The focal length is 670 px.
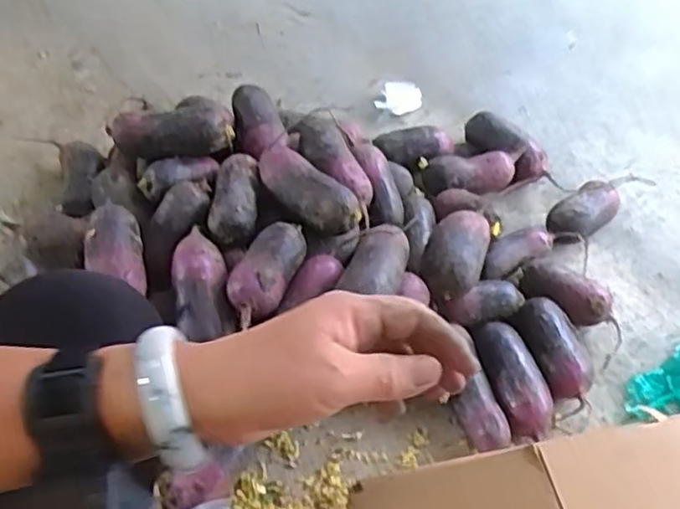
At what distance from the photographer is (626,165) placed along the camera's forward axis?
1.060m

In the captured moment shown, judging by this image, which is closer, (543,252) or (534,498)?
(534,498)

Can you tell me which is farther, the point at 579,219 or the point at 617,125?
the point at 617,125

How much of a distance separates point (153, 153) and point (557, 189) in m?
0.593

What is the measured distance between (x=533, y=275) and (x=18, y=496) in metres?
0.694

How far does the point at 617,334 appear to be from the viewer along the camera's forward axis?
34.32 inches

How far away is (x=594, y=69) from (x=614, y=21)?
5.35 inches

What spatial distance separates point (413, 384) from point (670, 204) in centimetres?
84.1

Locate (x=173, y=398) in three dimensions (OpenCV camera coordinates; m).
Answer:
(-0.076, 0.066, 0.308)

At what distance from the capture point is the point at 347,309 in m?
0.328

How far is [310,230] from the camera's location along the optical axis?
799mm

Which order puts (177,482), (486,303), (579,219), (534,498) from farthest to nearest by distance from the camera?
(579,219) → (486,303) → (177,482) → (534,498)

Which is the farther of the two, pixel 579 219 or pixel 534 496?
pixel 579 219

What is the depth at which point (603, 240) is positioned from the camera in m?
0.972

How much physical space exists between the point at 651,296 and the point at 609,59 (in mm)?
460

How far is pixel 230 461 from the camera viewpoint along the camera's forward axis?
2.369 feet

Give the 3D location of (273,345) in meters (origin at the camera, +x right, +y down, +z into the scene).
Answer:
(-0.031, 0.042, 0.313)

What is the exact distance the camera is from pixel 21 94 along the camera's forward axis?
3.785 ft

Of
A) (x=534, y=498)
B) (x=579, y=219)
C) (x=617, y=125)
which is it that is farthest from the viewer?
(x=617, y=125)

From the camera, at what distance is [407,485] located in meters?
0.351

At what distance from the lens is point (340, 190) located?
767 millimetres

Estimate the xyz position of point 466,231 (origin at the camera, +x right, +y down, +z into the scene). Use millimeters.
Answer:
(152, -28, 811)

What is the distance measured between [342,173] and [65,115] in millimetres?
542
